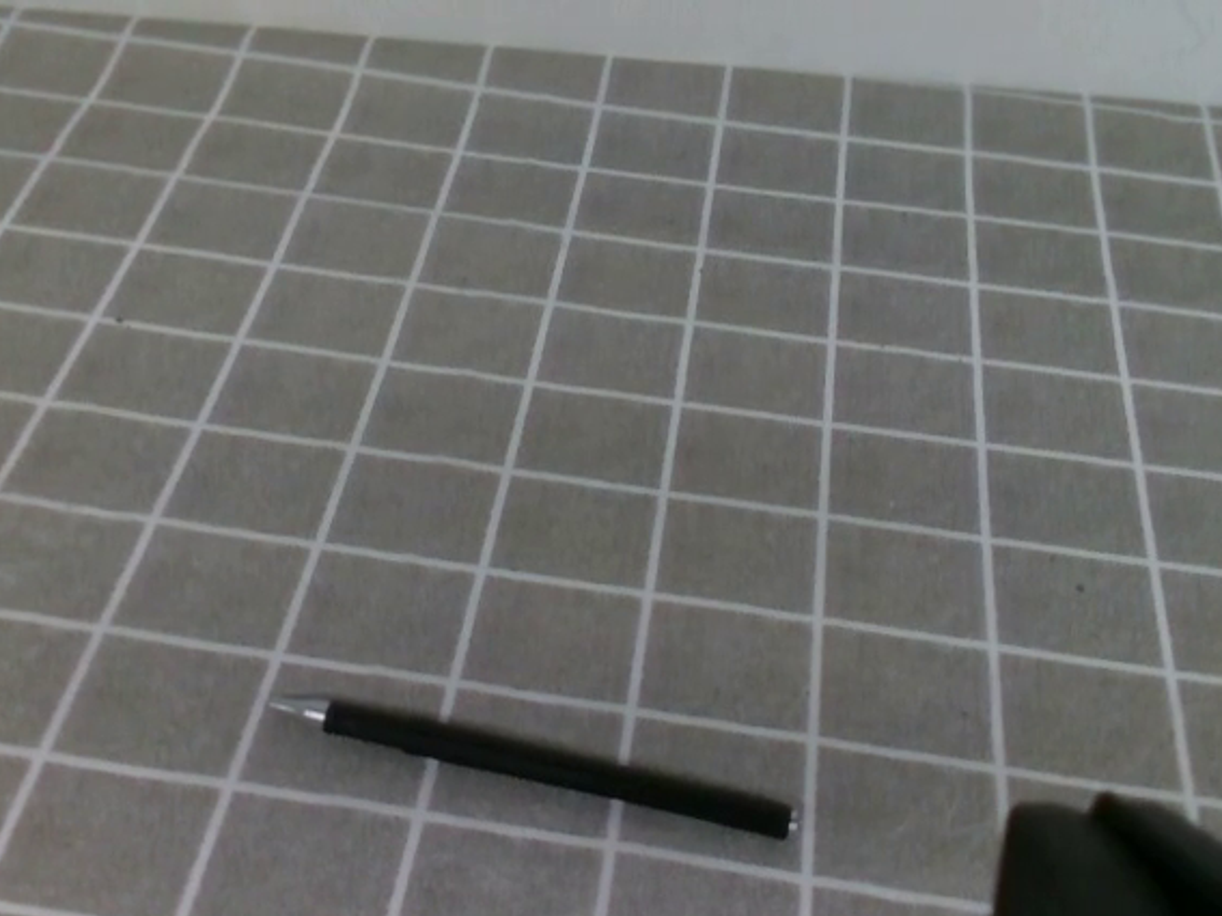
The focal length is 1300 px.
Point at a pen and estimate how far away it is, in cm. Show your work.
Pixel: (477, 748)
Opposite edges: (273, 702), (795, 822)
Apparent size = sqrt((795 - 273)^2 + (822 - 702)^2) = 536 px
True size ≈ 15.8 cm
Depth = focal length * true size / apparent size = 1300 * 15.8 / 536 = 38.3 cm
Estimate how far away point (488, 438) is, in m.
0.47
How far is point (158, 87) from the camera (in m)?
0.59
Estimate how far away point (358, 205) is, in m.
0.55
